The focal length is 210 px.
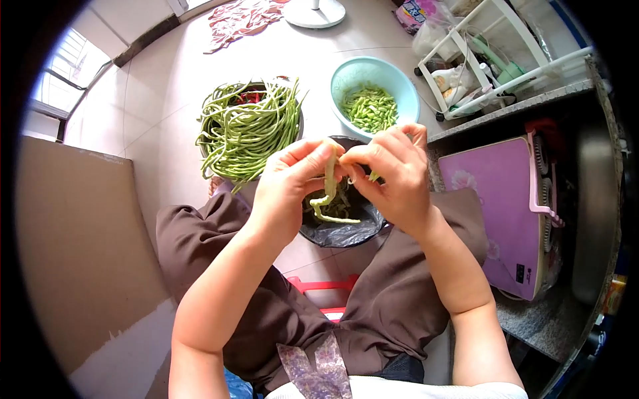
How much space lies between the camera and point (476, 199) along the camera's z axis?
1.106 feet

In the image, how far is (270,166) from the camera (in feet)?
0.667

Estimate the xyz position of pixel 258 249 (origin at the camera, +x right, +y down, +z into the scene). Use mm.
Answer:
(-65, 43, 188)

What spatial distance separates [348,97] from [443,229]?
27.24 inches

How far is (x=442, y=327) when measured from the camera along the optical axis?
12.06 inches

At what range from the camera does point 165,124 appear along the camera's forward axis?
0.633 meters

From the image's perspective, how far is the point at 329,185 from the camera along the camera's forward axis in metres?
0.239

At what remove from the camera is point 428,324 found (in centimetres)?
30.5

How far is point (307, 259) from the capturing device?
739 millimetres

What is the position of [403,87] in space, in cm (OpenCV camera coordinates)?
(30.6, -46.5, 66.2)

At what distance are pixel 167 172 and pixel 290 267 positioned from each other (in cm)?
64.0

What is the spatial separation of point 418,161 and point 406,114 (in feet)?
2.122

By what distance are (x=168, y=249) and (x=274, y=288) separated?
0.978ft

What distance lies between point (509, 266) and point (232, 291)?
27.65 inches

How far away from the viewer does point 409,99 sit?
2.182 ft

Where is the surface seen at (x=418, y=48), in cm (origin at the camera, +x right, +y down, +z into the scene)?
(45.1, -76.7, 69.2)

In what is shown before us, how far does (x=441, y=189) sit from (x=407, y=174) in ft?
1.951

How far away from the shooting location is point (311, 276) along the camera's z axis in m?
0.730
